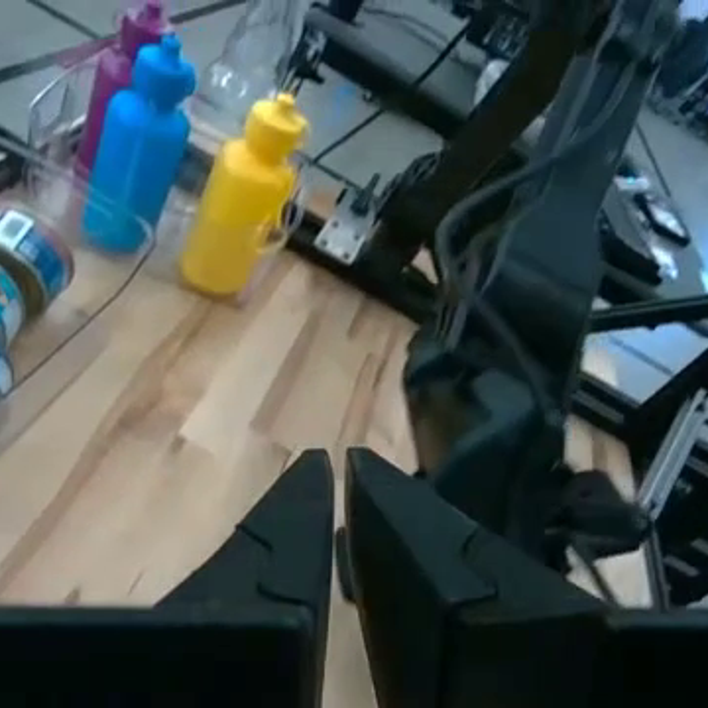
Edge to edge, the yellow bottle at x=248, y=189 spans 6.8 cm.
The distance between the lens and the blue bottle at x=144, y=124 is 53.0 cm.
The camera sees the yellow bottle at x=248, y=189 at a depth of 55.1 cm.
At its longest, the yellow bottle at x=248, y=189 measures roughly 19.3 cm.
